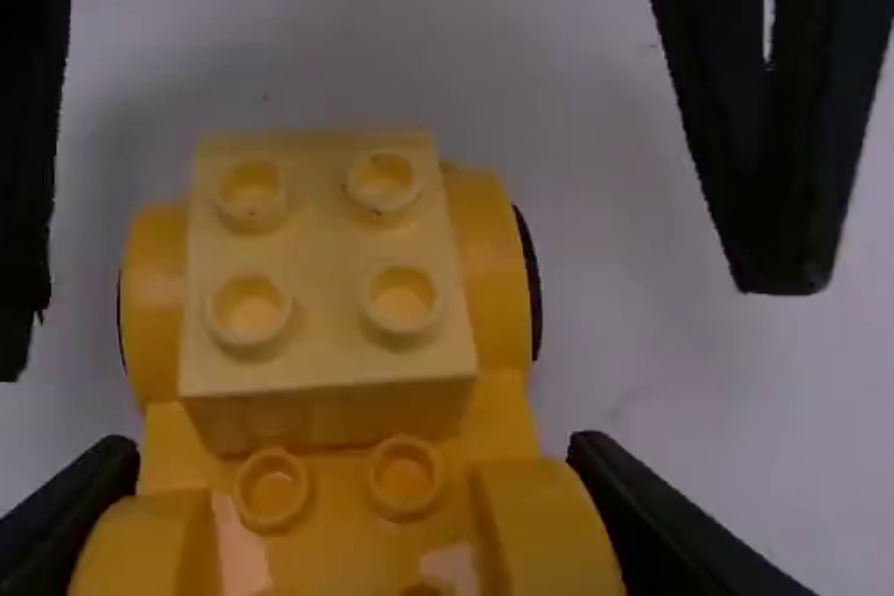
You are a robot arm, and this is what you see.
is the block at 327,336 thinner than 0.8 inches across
No.
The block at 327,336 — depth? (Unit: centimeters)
7.9 centimeters.
